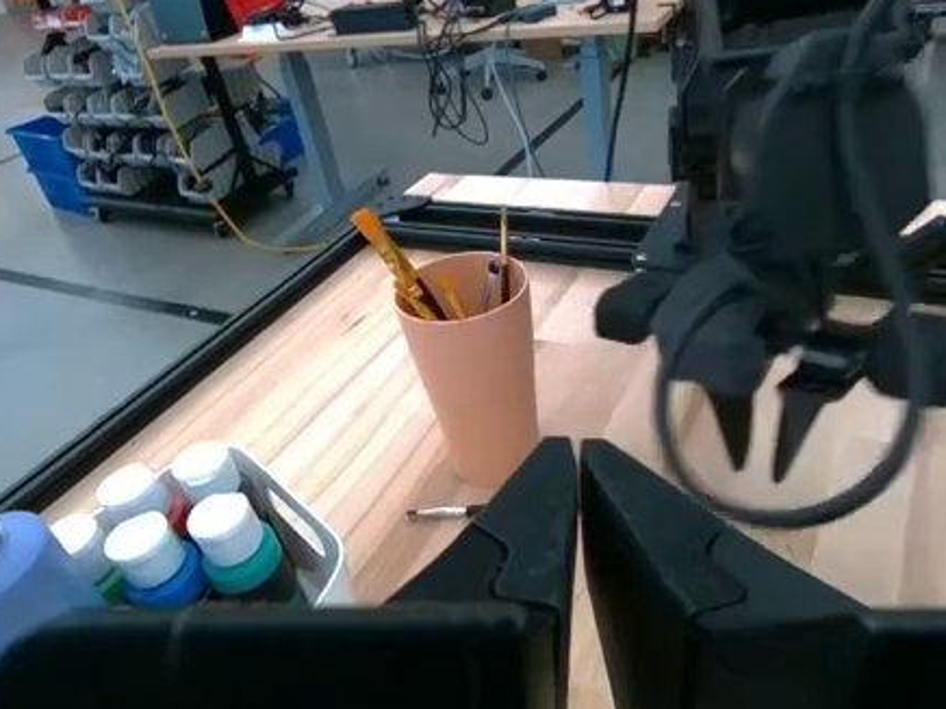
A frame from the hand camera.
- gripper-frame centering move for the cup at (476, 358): 0.031 m left; 0.075 m down
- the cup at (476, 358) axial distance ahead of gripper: 0.254 m
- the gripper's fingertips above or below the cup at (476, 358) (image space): below
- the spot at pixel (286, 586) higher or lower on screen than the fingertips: lower
